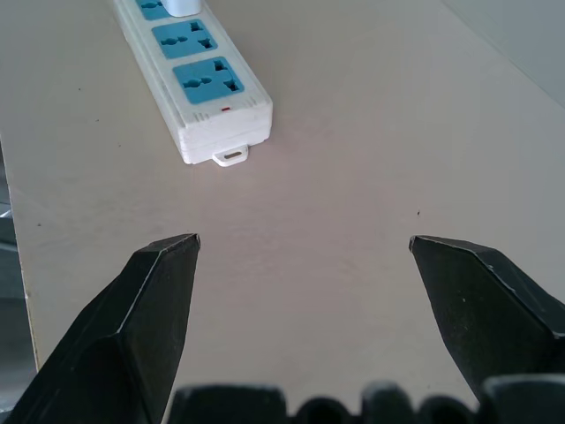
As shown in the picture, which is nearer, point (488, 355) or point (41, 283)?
point (488, 355)

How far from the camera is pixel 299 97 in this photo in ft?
0.901

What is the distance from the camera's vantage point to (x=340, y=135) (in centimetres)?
26.2

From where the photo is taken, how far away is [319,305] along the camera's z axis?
0.196 meters

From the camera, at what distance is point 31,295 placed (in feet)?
0.595

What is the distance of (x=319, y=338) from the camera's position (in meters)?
0.186

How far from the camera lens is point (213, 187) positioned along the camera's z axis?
226mm

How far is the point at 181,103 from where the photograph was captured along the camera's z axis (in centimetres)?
20.9

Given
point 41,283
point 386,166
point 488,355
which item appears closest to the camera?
point 488,355

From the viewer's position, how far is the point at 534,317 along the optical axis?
6.1cm

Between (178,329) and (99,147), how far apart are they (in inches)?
7.45

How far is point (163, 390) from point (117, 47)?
0.286 metres

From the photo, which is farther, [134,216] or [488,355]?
[134,216]

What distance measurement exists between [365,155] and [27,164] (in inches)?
8.84

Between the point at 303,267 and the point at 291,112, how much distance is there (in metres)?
0.123

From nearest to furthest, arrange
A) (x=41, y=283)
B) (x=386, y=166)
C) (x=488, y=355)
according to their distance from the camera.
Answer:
(x=488, y=355)
(x=41, y=283)
(x=386, y=166)

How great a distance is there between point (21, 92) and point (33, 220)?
107mm

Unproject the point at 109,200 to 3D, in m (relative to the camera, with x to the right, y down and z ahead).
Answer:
(-0.103, -0.006, 0.214)

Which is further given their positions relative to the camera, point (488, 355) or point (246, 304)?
point (246, 304)

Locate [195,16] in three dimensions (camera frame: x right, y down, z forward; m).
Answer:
(-0.059, -0.141, 0.251)

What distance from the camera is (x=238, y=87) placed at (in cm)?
22.0

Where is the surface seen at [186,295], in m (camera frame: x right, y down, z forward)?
(-0.024, 0.022, 0.092)

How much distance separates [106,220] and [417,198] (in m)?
0.202
